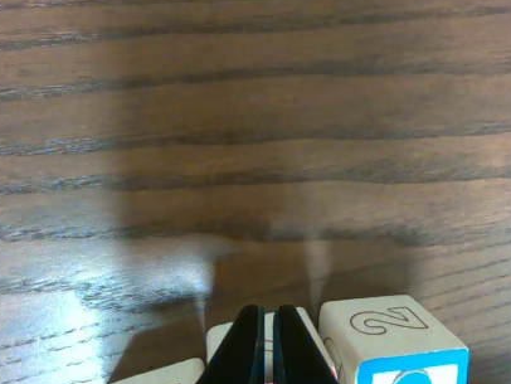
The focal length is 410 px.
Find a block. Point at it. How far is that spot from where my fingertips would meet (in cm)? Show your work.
Where the fingertips would meet: at (262, 325), depth ≈ 9.5 cm
Block: at (402, 358), depth ≈ 9.6 cm
Forward = object depth - fingertip depth = 9.6 - 9.5 = 0.1 cm
Right of the fingertips ≈ 3.3 cm
Down from the fingertips ≈ 0.8 cm
Straight-line distance = √(forward² + right² + down²) = √(0.1² + 3.3² + 0.8²) = 3.4 cm
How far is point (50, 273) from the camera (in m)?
0.109
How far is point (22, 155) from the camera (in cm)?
10.3
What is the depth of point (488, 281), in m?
0.134
